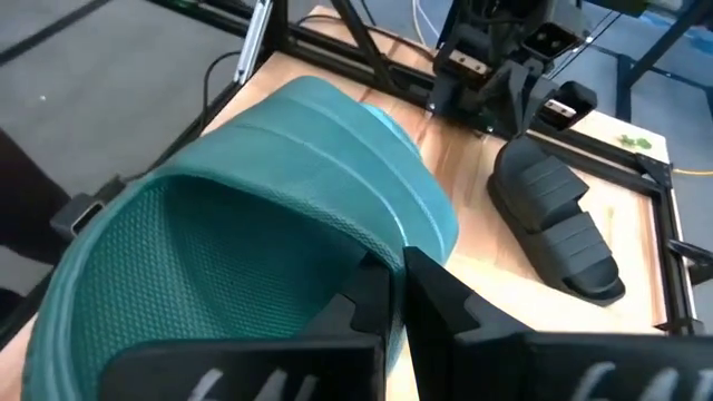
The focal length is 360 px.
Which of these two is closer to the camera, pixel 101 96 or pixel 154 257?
pixel 154 257

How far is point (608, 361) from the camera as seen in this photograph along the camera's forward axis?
1.38 inches

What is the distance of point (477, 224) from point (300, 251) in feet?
1.436

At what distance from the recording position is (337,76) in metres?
0.659

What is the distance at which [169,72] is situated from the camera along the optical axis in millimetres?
1857

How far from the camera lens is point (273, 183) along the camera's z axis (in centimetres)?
9.3

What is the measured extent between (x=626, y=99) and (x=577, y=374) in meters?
3.087

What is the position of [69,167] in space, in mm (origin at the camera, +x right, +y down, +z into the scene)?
(-1223, -143, 1489)

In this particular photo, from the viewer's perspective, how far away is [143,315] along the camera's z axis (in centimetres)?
11.2

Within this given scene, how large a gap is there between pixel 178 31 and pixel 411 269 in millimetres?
2430

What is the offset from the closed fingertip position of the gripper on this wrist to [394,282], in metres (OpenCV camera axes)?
(-0.003, 0.001, -0.021)

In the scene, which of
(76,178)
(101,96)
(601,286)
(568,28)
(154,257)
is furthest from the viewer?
(101,96)

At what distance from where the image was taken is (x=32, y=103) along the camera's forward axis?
1.625 m

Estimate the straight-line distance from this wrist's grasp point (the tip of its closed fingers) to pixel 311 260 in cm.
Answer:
4.7

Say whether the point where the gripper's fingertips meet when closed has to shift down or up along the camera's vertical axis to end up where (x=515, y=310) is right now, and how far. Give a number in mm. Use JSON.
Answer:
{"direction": "down", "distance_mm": 76}

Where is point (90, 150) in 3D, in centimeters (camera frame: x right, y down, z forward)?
(-117.9, -22.0, 154.8)

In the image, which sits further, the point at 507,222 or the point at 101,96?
the point at 101,96

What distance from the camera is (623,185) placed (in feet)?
2.071

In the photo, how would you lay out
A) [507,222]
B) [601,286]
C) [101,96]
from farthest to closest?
1. [101,96]
2. [507,222]
3. [601,286]

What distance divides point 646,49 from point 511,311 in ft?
11.287

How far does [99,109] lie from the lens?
1.666 metres

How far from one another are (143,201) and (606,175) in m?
0.718

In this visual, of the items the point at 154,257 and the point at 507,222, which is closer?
the point at 154,257

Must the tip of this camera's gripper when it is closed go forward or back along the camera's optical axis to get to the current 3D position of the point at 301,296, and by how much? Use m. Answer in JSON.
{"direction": "forward", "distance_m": 0.031}

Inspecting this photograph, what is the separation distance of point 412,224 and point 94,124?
1975 millimetres

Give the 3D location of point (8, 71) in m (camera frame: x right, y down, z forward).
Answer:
(-1.674, -0.612, 1.693)

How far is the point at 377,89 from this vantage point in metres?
0.656
